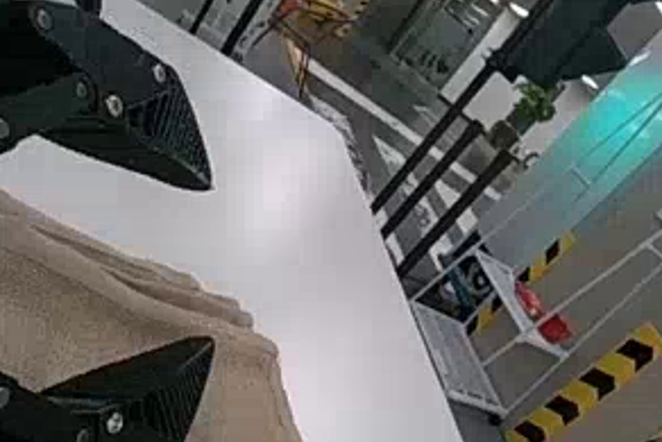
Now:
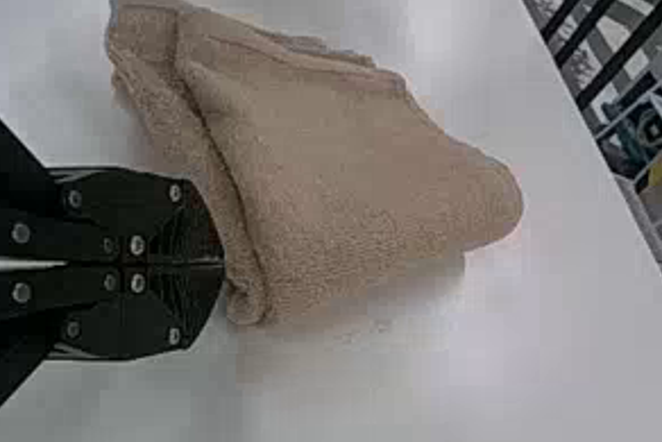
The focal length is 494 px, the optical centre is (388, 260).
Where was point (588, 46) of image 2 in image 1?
[427, 202]
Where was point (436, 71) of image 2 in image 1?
[250, 204]
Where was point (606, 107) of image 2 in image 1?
[441, 257]
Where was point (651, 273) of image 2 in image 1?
[439, 407]
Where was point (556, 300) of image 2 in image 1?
[337, 434]
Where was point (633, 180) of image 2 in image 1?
[464, 323]
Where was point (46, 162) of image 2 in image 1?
out of view
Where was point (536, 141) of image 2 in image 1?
[342, 278]
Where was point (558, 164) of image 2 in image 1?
[361, 300]
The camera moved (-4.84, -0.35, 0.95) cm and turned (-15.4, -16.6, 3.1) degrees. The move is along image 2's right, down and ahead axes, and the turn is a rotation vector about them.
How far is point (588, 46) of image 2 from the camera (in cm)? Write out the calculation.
Match in image 1: (427, 202)
Lens distortion: small
With the camera's turn undone = (427, 202) rotated by (15.4, 16.6, -3.1) degrees = (581, 42)
Parallax in x = 581 − 588 = -7 px, too small to triangulate
Depth ≈ 367.6 cm
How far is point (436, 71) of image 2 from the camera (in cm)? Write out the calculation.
Match in image 1: (250, 204)
Lens distortion: small
With the camera's turn undone = (250, 204) rotated by (15.4, 16.6, -3.1) degrees = (387, 70)
Parallax in x = 387 − 436 = -49 px
Pixels from centre = 387 − 388 = -1 px
Depth = (focal length × move right − pixels from centre × move ahead) ÷ parallax = (494 × (-4.84) − (-1) × 0.95) ÷ (-49) = (-2390.96 − (-0.95)) ÷ (-49) = -2390.01 ÷ (-49) = 48.8 cm
